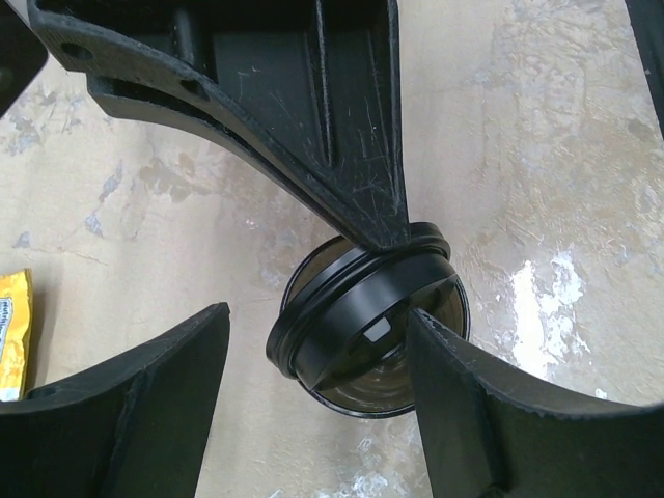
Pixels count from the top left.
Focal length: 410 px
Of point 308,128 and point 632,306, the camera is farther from point 632,306.
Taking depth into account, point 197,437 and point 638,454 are eleven centimetres apart.
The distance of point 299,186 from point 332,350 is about six centimetres.
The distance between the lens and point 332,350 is fourteen centimetres.
